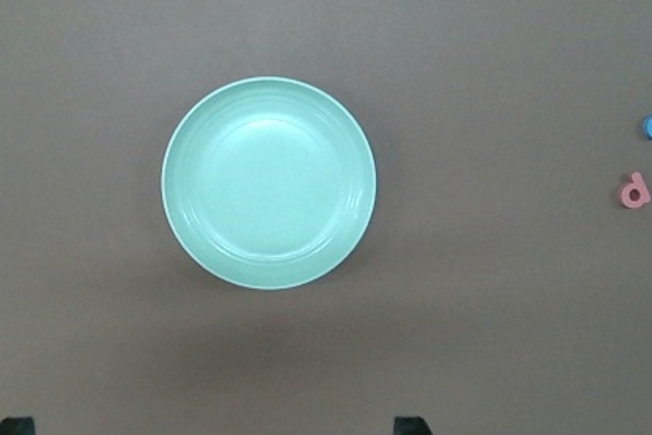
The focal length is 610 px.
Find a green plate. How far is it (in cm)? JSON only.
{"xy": [269, 162], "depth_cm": 57.7}
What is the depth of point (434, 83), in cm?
56.5
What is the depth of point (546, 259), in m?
0.59
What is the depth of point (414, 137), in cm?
57.3
